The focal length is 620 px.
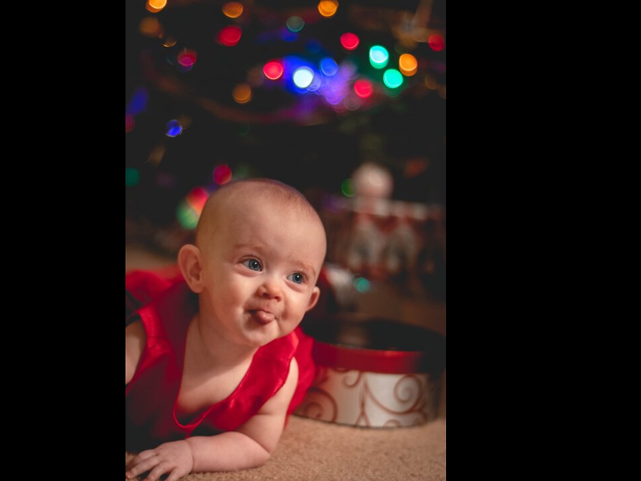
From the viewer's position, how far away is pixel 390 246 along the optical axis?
6.37 ft

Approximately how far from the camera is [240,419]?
0.89m

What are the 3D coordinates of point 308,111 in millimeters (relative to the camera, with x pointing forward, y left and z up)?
(1576, 30, 327)

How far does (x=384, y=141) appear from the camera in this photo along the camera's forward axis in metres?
1.72

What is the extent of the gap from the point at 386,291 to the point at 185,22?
933 mm

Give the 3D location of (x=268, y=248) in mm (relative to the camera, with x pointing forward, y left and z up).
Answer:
(818, 69, -10)

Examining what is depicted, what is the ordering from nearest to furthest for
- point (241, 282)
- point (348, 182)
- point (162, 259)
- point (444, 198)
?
point (241, 282) → point (444, 198) → point (162, 259) → point (348, 182)

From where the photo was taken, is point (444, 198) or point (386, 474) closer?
point (386, 474)

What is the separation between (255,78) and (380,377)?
821mm

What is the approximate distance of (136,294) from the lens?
42.1 inches

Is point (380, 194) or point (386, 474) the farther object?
point (380, 194)

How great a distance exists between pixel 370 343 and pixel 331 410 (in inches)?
7.1

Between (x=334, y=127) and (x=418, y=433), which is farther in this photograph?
(x=334, y=127)

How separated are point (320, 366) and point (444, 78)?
58 centimetres

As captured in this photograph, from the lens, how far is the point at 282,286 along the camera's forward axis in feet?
2.71

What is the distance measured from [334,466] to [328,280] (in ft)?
1.87

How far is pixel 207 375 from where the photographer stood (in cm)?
87

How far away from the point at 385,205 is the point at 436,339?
2.68 feet

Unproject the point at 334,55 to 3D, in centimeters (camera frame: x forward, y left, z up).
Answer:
(147, -3, 44)

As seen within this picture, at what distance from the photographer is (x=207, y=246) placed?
0.85 meters

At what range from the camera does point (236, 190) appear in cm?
85

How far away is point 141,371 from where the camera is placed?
0.87m

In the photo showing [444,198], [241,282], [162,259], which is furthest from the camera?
[162,259]
